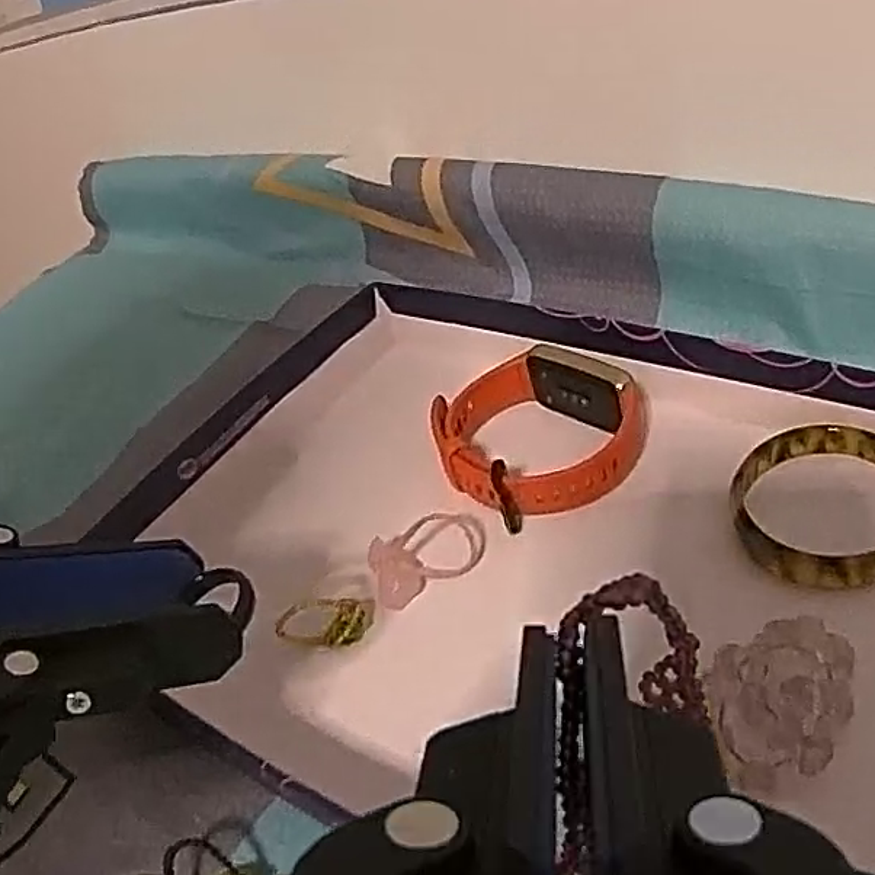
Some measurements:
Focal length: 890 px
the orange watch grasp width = 3 inches
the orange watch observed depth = 12 inches
